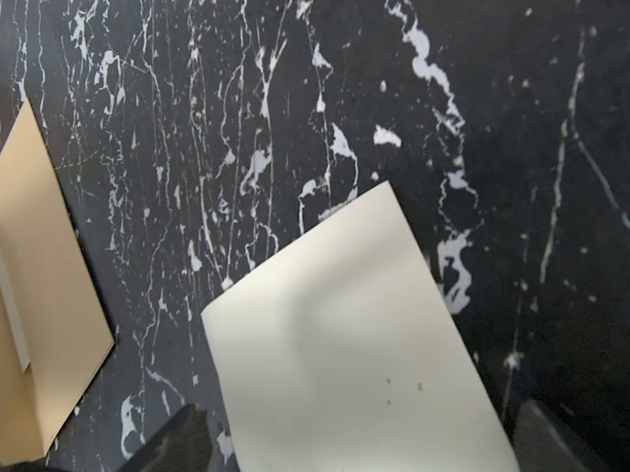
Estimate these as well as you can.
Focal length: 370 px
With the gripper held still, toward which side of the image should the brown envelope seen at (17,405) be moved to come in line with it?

right

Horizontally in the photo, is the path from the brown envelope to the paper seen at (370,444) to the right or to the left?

right

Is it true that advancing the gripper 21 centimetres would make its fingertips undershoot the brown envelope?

nope

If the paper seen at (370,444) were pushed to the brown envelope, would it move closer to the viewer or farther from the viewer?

farther

